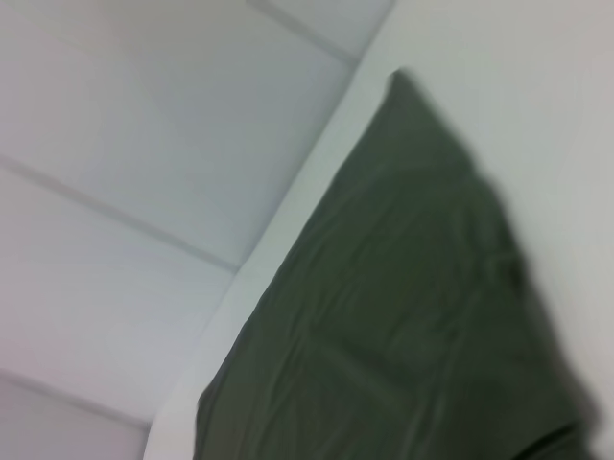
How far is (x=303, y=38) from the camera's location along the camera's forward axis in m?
0.872

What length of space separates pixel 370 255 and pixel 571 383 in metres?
0.270

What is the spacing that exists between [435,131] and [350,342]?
19.1 centimetres

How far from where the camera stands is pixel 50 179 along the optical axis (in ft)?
3.096

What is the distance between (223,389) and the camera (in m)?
0.775

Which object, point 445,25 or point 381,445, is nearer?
point 381,445

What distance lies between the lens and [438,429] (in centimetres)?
30.3

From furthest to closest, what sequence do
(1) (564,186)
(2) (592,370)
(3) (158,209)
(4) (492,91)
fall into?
1. (3) (158,209)
2. (4) (492,91)
3. (1) (564,186)
4. (2) (592,370)

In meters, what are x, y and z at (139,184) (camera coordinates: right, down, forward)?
(-0.284, -0.079, 0.958)

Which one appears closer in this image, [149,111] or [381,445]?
[381,445]

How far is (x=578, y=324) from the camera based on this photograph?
26.0 centimetres

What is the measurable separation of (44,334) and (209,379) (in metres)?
0.382

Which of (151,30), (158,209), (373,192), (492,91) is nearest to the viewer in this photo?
(492,91)

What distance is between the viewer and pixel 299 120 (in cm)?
92.6

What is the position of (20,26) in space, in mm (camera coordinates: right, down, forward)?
(-417, -295, 838)

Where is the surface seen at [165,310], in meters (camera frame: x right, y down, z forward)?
(-0.270, 0.143, 1.070)

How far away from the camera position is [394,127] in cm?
59.3

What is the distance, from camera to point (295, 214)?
850mm

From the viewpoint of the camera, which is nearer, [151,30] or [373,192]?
[373,192]

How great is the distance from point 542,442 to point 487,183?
0.184 meters

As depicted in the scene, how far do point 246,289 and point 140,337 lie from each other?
0.948 ft

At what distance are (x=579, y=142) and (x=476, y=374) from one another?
13.9 cm

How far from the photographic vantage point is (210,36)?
86.2 centimetres
